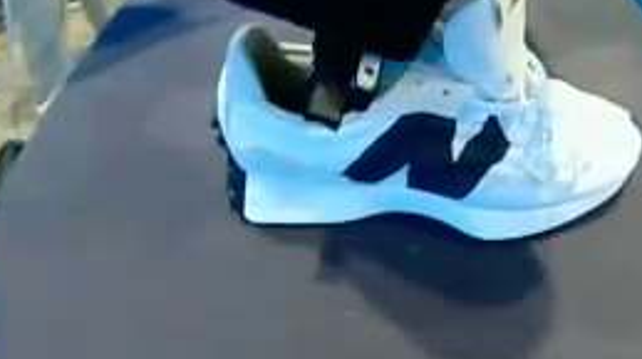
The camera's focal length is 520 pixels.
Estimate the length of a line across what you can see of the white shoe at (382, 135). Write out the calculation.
Actual span ≈ 22.0 cm
Endpoints: (237, 182), (558, 79)
Span in pixels = √((558 − 237)² + (182 − 79)²) = 337 px
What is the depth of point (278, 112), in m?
0.29
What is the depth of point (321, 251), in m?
0.34
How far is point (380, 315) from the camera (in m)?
0.31
